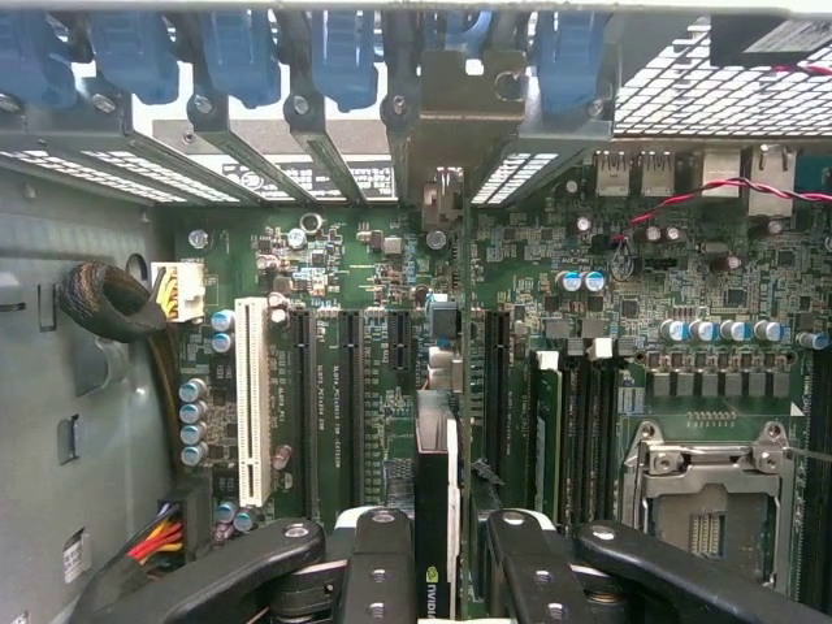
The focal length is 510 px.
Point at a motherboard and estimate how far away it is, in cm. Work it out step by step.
Position in the image: (631, 380)
Edges: (181, 327), (811, 390)
Size in the image = sqrt((811 - 181)^2 + (390 - 327)^2) = 633 px
Actual size: about 27.5 cm
Depth = focal length * actual size / size in the image = 510 * 27.5 / 633 = 22.2 cm
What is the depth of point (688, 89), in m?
0.134
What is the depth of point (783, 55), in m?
0.087
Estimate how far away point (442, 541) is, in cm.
12.2
